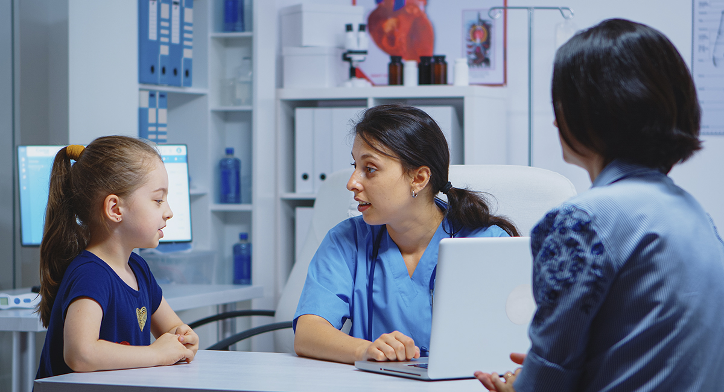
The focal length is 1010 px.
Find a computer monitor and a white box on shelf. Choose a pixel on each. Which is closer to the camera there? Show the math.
Computer monitor: pixel (40, 182), depth ~ 296.0 cm
White box on shelf: pixel (314, 66), depth ~ 381.9 cm
Compare the depths: 296.0 < 381.9
Closer to the camera: computer monitor
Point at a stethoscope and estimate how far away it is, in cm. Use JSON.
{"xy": [372, 281], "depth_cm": 243.3}
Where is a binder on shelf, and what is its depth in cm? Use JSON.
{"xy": [303, 151], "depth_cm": 381.4}
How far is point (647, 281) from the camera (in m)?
1.751
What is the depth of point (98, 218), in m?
2.222
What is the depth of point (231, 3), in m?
3.827
